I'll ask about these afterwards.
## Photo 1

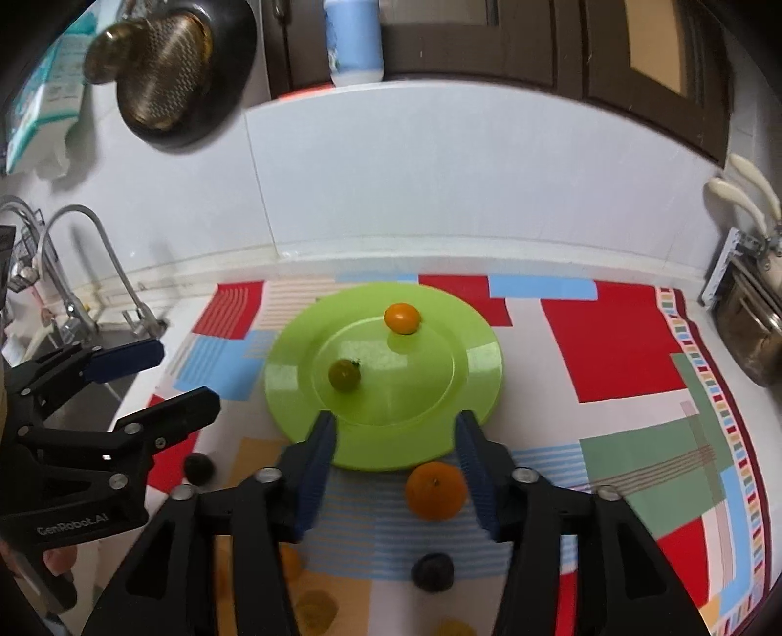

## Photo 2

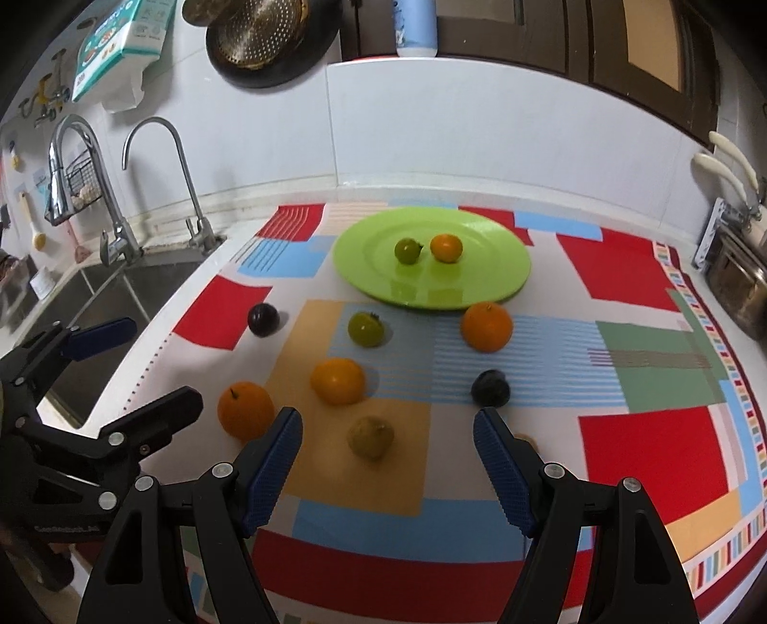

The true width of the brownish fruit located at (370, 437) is 2.6 centimeters.
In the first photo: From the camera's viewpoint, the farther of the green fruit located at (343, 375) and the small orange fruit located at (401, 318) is the small orange fruit.
